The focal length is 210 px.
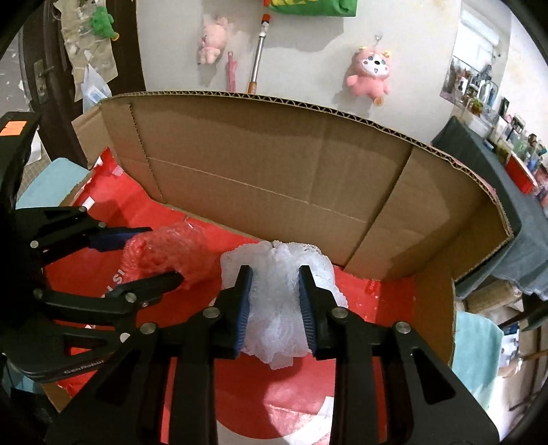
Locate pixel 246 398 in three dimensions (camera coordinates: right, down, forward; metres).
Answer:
(-0.020, 0.138, 0.117)

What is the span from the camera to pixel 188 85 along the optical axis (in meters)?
1.031

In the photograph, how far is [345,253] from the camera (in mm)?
172

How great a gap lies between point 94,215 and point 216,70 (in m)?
1.087

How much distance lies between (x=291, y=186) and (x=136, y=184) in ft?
0.631

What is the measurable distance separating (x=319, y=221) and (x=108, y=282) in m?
0.215

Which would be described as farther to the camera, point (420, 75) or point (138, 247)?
point (420, 75)

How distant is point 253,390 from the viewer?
122 millimetres

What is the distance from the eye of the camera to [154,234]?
0.144 meters

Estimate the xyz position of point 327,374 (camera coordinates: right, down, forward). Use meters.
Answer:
(0.044, 0.126, 0.132)

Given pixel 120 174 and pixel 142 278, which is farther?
pixel 120 174

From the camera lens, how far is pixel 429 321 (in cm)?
10.9

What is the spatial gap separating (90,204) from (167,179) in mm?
108

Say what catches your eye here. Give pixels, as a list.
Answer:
- white mesh puff (284, 308)

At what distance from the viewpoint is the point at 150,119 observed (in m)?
0.139

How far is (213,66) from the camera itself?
0.894 metres

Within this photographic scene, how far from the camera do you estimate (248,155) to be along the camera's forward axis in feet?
0.444
